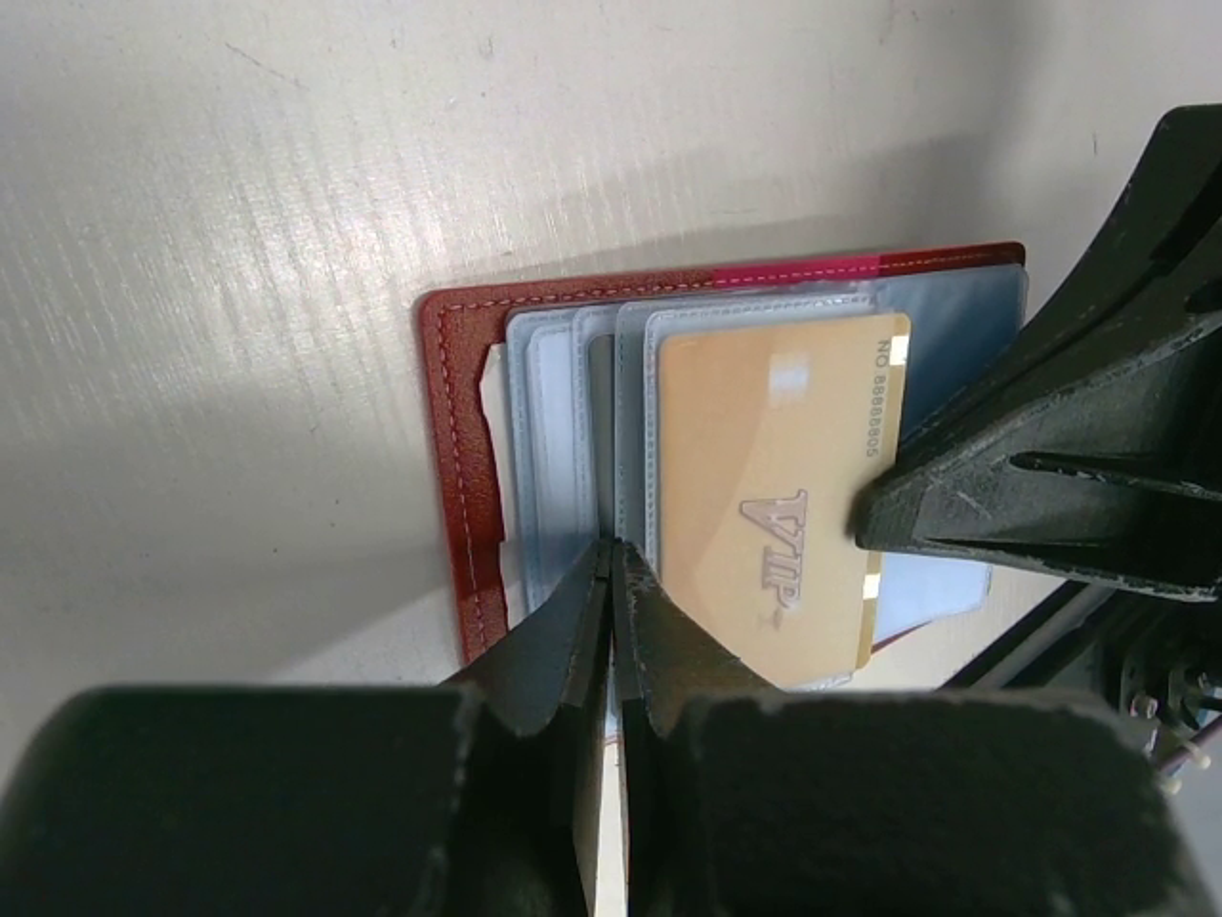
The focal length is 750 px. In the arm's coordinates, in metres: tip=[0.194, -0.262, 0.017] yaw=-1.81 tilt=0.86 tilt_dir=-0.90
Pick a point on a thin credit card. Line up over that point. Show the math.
Thin credit card: pixel (783, 411)
Spot straight below the gripper: (579, 542)
Error right in the picture ≈ 0.030 m
Error up in the picture ≈ 0.028 m
Picture right, in the arm's axes = (cos(yaw), sin(yaw)) = (cos(-1.81), sin(-1.81)) = (-0.237, -0.972)
Picture up, in the arm's axes = (-sin(yaw), cos(yaw)) = (0.972, -0.237)
Move = error right × picture right + error up × picture up = 0.030 × (-0.237, -0.972) + 0.028 × (0.972, -0.237) = (0.020, -0.036) m
Target = tip + move = (0.194, -0.262) + (0.020, -0.036) = (0.214, -0.298) m
Distance to move = √(0.020² + (-0.036)²) = 0.041 m
Lined up to begin with (within 0.02 m)? 0.041 ≥ 0.02, so no
